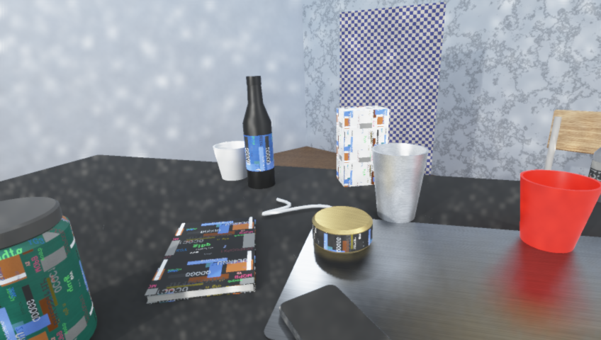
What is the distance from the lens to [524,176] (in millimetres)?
432

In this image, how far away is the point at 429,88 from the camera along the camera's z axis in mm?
1629

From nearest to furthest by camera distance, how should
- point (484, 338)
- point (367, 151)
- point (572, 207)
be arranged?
point (484, 338) < point (572, 207) < point (367, 151)

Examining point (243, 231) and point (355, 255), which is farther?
point (243, 231)

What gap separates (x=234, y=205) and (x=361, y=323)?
14.19 inches

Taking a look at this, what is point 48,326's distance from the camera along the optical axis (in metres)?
0.253

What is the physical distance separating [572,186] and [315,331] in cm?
39.7

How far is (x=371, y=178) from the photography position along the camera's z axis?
26.15 inches

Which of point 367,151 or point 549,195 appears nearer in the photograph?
point 549,195

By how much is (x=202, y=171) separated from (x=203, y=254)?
1.411 ft

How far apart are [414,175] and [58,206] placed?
1.392 feet

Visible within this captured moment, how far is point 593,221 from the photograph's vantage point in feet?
1.579

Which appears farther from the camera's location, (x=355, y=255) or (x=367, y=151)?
(x=367, y=151)

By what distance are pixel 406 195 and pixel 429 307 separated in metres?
0.189

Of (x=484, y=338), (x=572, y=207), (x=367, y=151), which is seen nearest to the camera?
(x=484, y=338)

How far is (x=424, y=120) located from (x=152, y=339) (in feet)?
5.439

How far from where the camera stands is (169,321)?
315mm

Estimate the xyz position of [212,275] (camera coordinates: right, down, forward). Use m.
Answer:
(-0.103, 0.123, 0.367)

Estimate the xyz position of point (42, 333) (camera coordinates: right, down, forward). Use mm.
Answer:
(-206, 130, 251)

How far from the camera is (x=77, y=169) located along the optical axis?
871 mm

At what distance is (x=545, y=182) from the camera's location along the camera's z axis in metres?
0.439

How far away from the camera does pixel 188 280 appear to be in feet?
1.177

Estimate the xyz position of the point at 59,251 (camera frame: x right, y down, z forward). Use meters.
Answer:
(-0.198, 0.067, 0.259)
